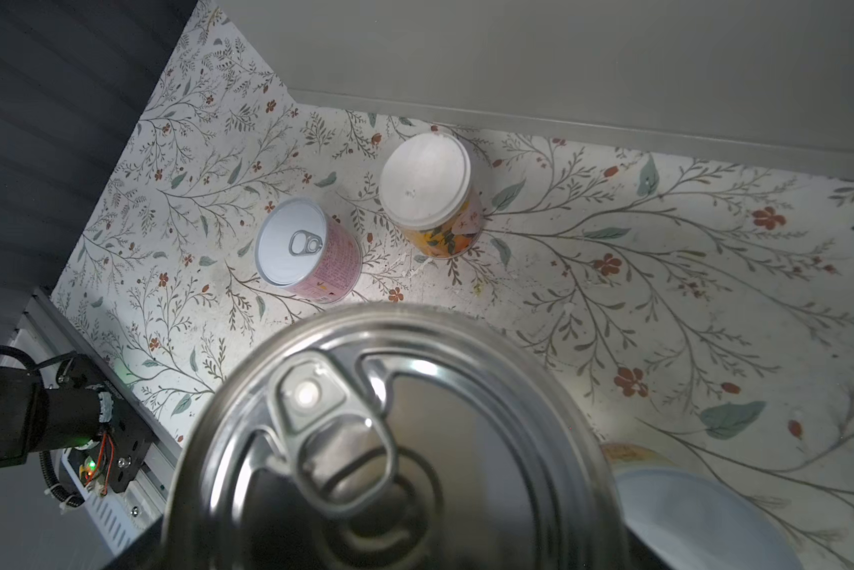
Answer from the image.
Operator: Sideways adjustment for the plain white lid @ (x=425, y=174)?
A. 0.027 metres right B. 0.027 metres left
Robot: A. 0.027 metres right
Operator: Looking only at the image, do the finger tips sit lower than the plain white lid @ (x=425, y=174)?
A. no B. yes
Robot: B. yes
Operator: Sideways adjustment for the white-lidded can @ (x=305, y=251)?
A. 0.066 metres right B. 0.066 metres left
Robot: B. 0.066 metres left
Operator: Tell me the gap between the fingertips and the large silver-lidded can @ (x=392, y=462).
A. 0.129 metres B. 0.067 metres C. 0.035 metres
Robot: C. 0.035 metres
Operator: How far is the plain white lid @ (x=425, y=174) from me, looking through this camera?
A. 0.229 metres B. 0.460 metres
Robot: A. 0.229 metres
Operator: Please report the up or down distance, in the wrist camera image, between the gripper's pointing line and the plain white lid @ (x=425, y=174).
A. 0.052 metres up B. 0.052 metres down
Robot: A. 0.052 metres up
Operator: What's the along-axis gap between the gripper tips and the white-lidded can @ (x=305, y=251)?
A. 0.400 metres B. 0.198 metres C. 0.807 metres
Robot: B. 0.198 metres
